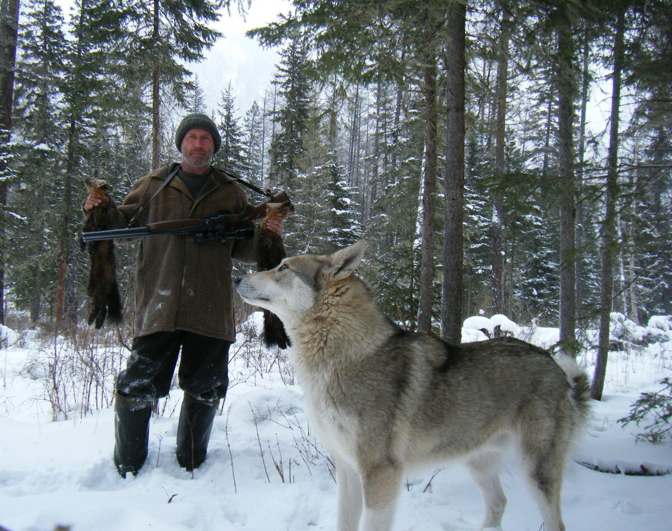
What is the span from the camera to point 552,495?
267 cm

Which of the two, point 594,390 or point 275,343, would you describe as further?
point 594,390

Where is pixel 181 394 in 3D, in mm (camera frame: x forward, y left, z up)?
(5738, 2223, -1853)

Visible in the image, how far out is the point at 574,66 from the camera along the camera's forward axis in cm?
525

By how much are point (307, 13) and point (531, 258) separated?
76.7 feet

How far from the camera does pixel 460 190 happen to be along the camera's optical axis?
508 centimetres

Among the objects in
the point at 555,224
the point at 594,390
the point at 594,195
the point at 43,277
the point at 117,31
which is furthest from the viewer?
the point at 555,224

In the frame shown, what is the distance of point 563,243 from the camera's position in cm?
691

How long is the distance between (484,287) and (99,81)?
20782 mm

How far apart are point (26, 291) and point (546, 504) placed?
23.0 meters

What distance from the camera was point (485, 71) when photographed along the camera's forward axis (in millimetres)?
6094

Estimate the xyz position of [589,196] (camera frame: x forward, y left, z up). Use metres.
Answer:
(3.74, -2.37, 0.64)

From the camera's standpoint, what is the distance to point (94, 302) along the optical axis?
340cm

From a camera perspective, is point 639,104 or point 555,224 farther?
point 555,224

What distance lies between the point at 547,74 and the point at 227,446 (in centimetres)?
599

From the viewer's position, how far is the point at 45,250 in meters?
17.0

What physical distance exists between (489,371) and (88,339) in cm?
646

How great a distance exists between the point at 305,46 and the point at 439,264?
22.7ft

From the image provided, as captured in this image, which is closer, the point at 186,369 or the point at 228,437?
the point at 186,369

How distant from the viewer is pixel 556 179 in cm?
381

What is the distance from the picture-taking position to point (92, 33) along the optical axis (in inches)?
355

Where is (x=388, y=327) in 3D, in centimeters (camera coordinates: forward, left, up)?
(289, -38, -45)

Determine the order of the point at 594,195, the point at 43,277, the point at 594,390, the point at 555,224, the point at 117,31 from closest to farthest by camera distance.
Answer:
1. the point at 594,195
2. the point at 594,390
3. the point at 117,31
4. the point at 43,277
5. the point at 555,224
